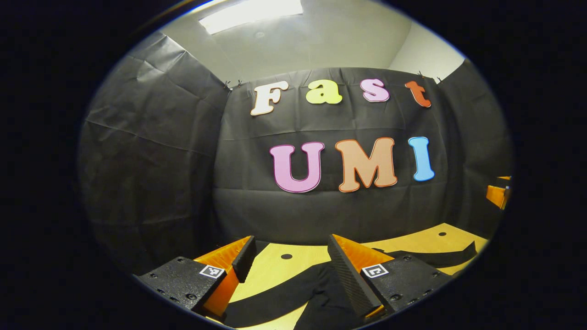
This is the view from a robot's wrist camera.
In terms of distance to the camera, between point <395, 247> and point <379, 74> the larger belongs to point <379, 74>.
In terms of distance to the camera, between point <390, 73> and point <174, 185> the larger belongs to point <390, 73>.
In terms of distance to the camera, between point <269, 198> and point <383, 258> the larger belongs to point <269, 198>.
